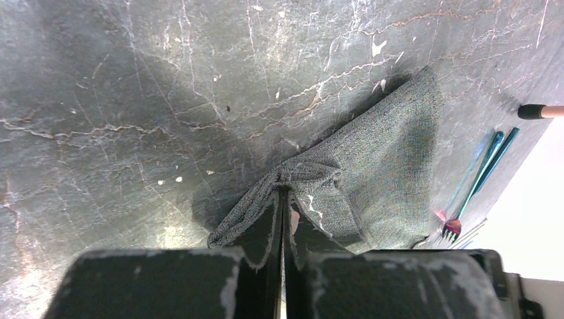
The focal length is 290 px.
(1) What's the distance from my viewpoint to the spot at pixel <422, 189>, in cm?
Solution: about 23.8 centimetres
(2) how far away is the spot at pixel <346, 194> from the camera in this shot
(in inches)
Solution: about 7.6 inches
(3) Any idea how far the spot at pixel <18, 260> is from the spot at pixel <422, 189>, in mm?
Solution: about 248 millimetres
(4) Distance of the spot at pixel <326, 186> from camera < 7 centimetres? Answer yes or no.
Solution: no
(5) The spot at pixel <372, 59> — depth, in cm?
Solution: about 15.2 centimetres
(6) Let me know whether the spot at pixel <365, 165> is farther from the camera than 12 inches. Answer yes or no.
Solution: no
